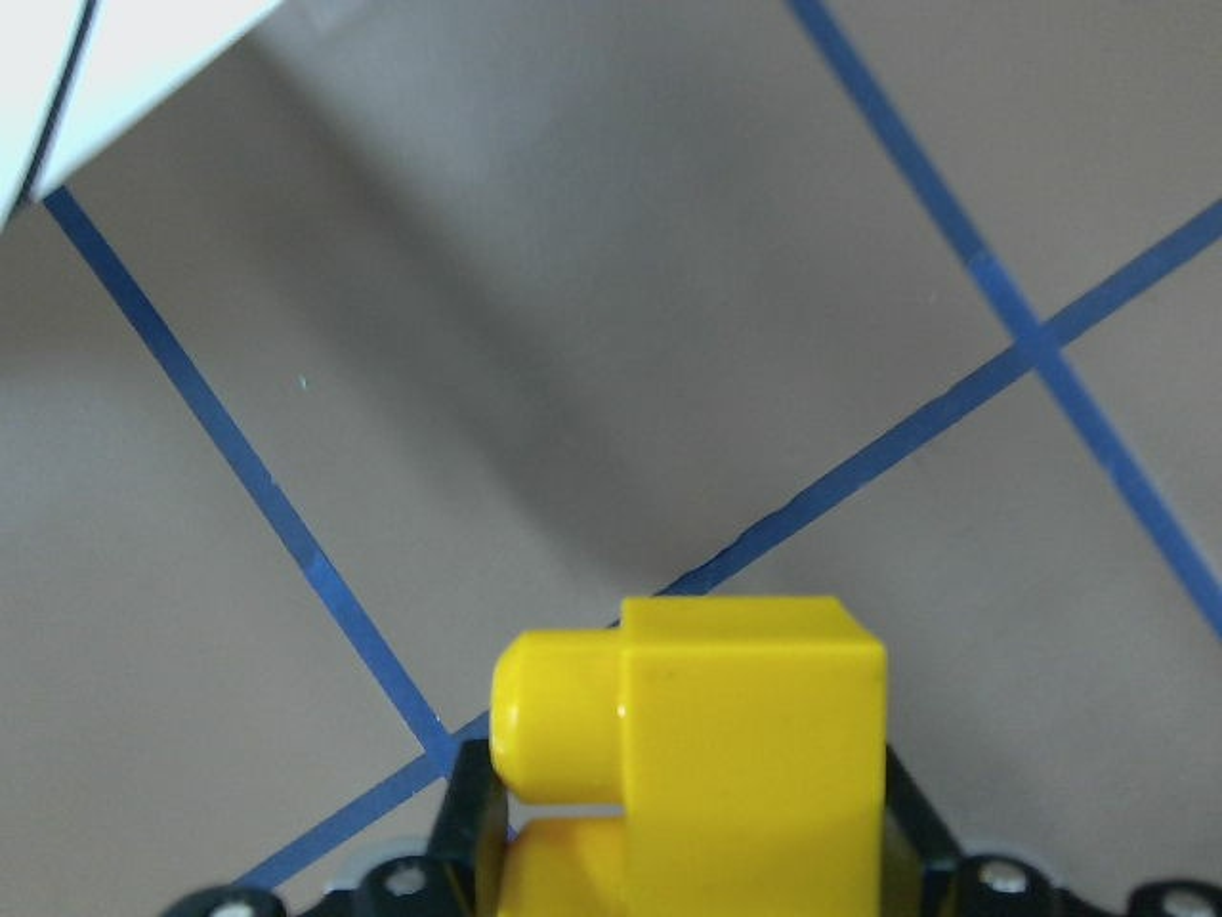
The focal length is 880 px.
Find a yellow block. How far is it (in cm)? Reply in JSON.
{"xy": [722, 717], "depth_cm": 13.3}
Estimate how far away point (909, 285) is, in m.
0.309
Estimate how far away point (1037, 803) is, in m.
0.315
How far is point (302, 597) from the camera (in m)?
0.329
